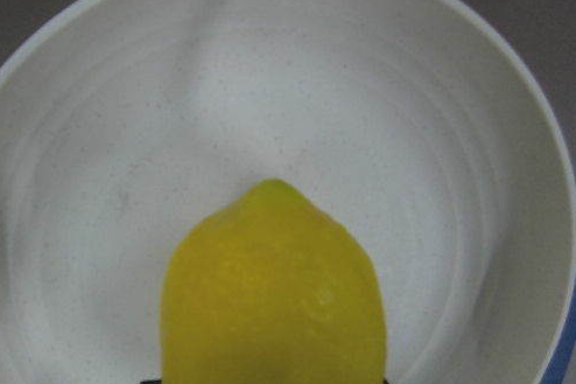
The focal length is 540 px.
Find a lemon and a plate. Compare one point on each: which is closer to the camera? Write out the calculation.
Lemon: pixel (272, 323), depth ≈ 12.3 cm
Plate: pixel (223, 69), depth ≈ 16.4 cm
Comparison: 12.3 < 16.4
Answer: lemon
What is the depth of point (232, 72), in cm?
16.5
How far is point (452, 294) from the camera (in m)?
0.19
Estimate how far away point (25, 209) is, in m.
0.17
